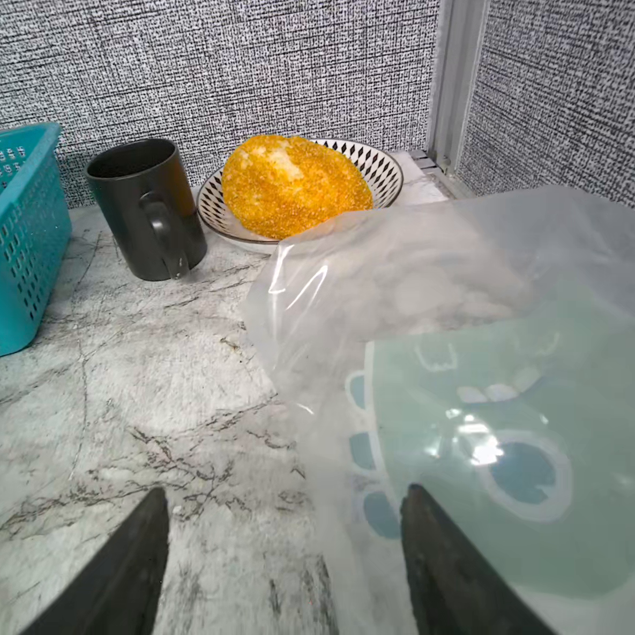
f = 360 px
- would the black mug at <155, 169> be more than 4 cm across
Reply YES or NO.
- YES
